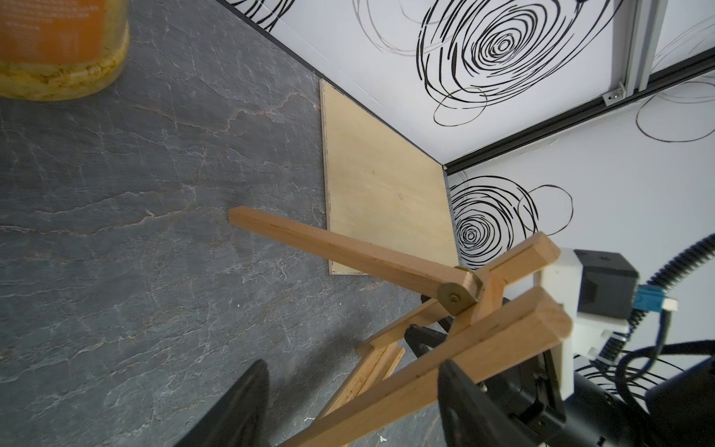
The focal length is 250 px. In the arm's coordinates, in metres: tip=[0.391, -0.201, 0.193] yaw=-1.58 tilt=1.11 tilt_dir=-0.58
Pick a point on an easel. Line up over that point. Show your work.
Easel: at (520, 329)
Going straight down, the gripper lands at: (196, 349)
Gap right in the picture ≈ 0.040 m
Gap up in the picture ≈ 0.012 m
Picture right, in the arm's axes = (cos(yaw), sin(yaw)) = (cos(-1.58), sin(-1.58)) = (-0.009, -1.000)
Picture up, in the arm's axes = (-sin(yaw), cos(yaw)) = (1.000, -0.009)
Move = gap right · picture right + gap up · picture up = 0.040 · (-0.009, -1.000) + 0.012 · (1.000, -0.009) = (0.012, -0.040) m
New position = tip + move = (0.391, -0.201) + (0.012, -0.040) = (0.403, -0.241) m
Length of the move = √(0.012² + (-0.040)²) = 0.042 m
Already lined up (within 0.02 m)? 0.042 ≥ 0.02, so no
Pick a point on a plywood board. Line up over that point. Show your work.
Plywood board: at (385, 191)
Going straight down, the gripper lands at: (196, 349)
Gap right in the picture ≈ 0.269 m
Gap up in the picture ≈ 0.247 m
Picture right, in the arm's axes = (cos(yaw), sin(yaw)) = (cos(-1.58), sin(-1.58)) = (-0.009, -1.000)
Picture up, in the arm's axes = (-sin(yaw), cos(yaw)) = (1.000, -0.009)
Move = gap right · picture right + gap up · picture up = 0.269 · (-0.009, -1.000) + 0.247 · (1.000, -0.009) = (0.245, -0.271) m
New position = tip + move = (0.391, -0.201) + (0.245, -0.271) = (0.636, -0.472) m
Length of the move = √(0.245² + (-0.271)²) = 0.365 m
Already lined up (within 0.02 m)? 0.365 ≥ 0.02, so no
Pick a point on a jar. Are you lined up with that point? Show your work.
Jar: at (63, 39)
Going straight down, the gripper lands at: (196, 349)
Gap right in the picture ≈ -0.123 m
Gap up in the picture ≈ 0.160 m
Picture right, in the arm's axes = (cos(yaw), sin(yaw)) = (cos(-1.58), sin(-1.58)) = (-0.009, -1.000)
Picture up, in the arm's axes = (-sin(yaw), cos(yaw)) = (1.000, -0.009)
Move = gap right · picture right + gap up · picture up = -0.123 · (-0.009, -1.000) + 0.160 · (1.000, -0.009) = (0.161, 0.122) m
New position = tip + move = (0.391, -0.201) + (0.161, 0.122) = (0.552, -0.079) m
Length of the move = √(0.161² + 0.122²) = 0.202 m
Lined up (within 0.02 m)? 0.202 ≥ 0.02, so no
